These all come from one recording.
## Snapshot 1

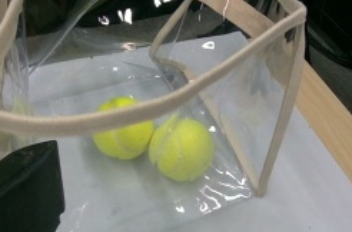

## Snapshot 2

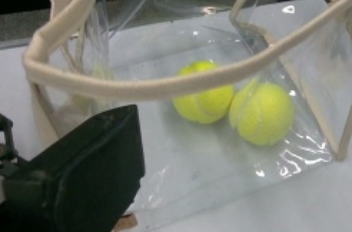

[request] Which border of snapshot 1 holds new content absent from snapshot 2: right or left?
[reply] right
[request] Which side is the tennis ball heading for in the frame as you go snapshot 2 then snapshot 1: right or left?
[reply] left
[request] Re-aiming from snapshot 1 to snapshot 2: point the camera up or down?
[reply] down
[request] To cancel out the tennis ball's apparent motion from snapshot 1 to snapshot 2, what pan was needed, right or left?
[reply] right
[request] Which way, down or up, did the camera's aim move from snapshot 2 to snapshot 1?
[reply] up
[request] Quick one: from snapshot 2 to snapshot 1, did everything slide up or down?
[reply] down
